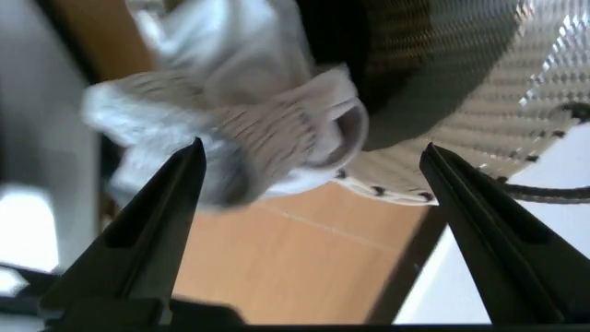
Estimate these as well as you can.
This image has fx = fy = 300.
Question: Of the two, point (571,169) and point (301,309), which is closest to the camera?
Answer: The nearer one is point (571,169).

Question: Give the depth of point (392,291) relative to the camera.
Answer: Point (392,291) sits about 96.9 cm away.

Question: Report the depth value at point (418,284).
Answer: 92.0 cm from the camera.

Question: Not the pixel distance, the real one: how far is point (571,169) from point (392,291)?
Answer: Straight line: 58.9 cm.

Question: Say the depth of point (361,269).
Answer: 90.7 cm.

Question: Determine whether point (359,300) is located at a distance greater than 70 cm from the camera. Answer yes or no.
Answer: Yes.

